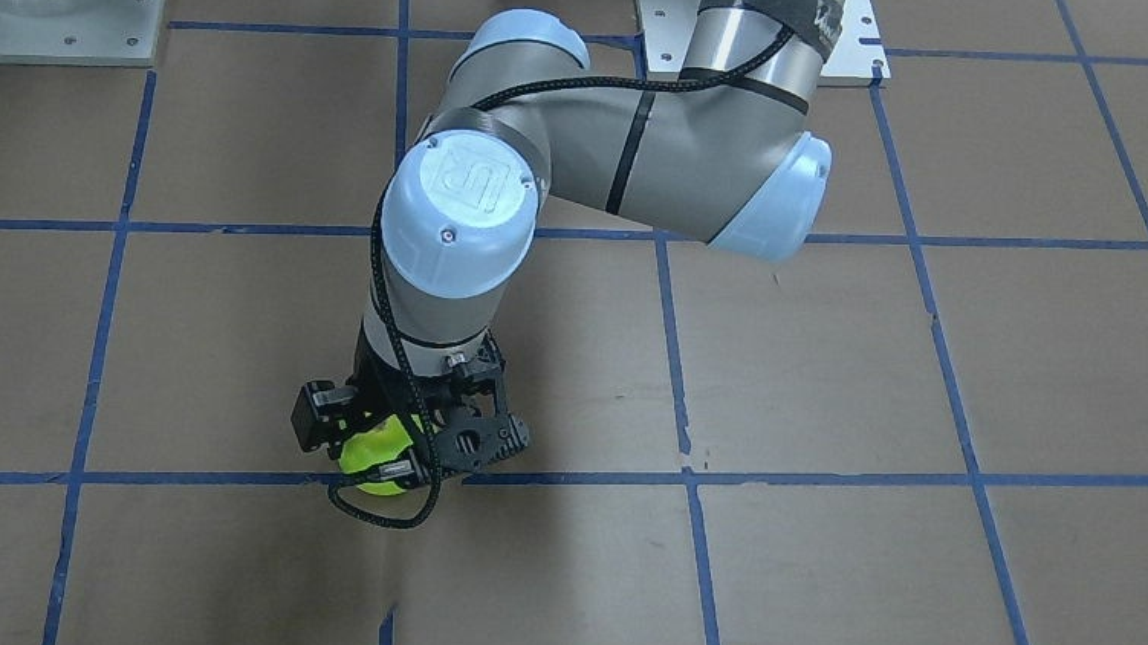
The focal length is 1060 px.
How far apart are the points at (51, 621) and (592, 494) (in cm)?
42.1
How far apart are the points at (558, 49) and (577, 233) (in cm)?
38.0
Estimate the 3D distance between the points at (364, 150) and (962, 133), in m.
0.590
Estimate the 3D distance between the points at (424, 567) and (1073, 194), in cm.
72.5
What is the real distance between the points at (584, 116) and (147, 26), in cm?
64.6
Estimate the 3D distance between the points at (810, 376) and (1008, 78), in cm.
43.4
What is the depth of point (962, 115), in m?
1.074
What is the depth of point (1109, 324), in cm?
95.1
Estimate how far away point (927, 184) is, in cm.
102.9
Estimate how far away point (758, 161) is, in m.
0.578
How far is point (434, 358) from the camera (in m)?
0.627
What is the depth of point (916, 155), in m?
1.039
